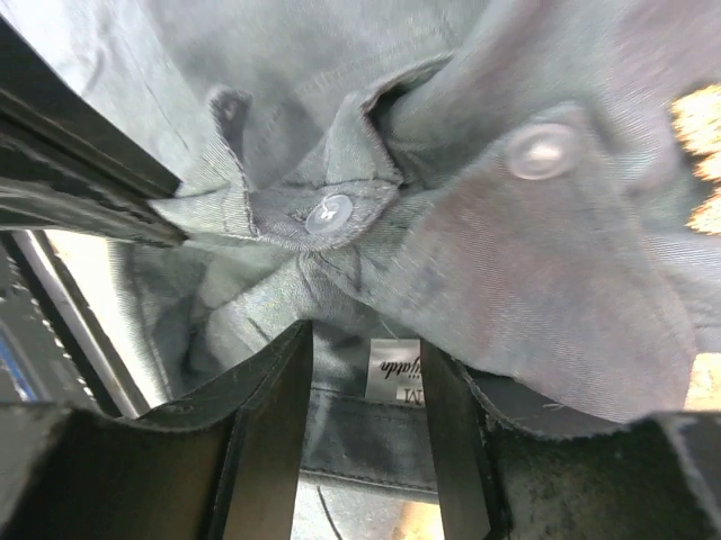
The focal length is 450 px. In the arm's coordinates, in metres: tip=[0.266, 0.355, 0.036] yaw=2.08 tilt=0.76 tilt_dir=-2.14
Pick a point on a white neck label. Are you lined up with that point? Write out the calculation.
White neck label: at (394, 371)
Spot straight below the gripper: (365, 330)
Error right in the image ~ 0.011 m
Error up in the image ~ -0.014 m
Image right, in the arm's axes = (cos(yaw), sin(yaw)) = (cos(2.08), sin(2.08)) = (-0.487, 0.873)
Image up, in the arm's axes = (-sin(yaw), cos(yaw)) = (-0.873, -0.487)
Move = error right * image right + error up * image up = 0.011 * (-0.487, 0.873) + (-0.014) * (-0.873, -0.487) = (0.007, 0.016) m
Goal = tip + move = (0.266, 0.355) + (0.007, 0.016) = (0.273, 0.371) m
Length of the move = sqrt(0.007**2 + 0.016**2) = 0.017 m
Lined up (within 0.02 m)? 0.017 < 0.02, so yes
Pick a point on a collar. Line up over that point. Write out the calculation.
Collar: at (563, 259)
Spot straight below the gripper: (365, 330)
Error right in the image ~ 0.060 m
Error up in the image ~ 0.031 m
Image right, in the arm's axes = (cos(yaw), sin(yaw)) = (cos(2.08), sin(2.08)) = (-0.487, 0.873)
Image up, in the arm's axes = (-sin(yaw), cos(yaw)) = (-0.873, -0.487)
Move = error right * image right + error up * image up = 0.060 * (-0.487, 0.873) + 0.031 * (-0.873, -0.487) = (-0.056, 0.037) m
Goal = tip + move = (0.266, 0.355) + (-0.056, 0.037) = (0.210, 0.392) m
Length of the move = sqrt((-0.056)**2 + 0.037**2) = 0.067 m
Lined up to begin with (within 0.02 m)? 0.067 >= 0.02, so no
